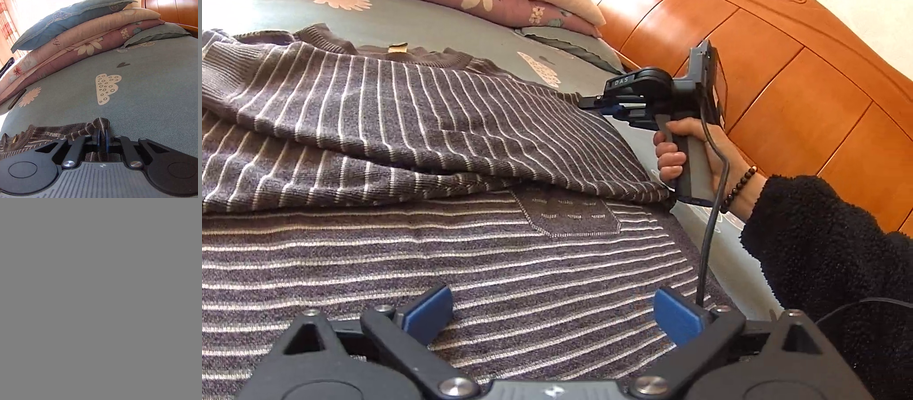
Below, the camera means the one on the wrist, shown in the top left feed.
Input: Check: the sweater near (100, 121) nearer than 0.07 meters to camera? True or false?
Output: False
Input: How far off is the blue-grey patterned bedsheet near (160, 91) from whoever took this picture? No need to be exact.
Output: 0.20 meters
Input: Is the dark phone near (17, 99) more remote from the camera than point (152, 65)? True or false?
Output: True
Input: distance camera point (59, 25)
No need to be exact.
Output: 0.47 meters
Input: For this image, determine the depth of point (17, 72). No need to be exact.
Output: 0.59 meters
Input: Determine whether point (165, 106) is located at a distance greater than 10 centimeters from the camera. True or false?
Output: True
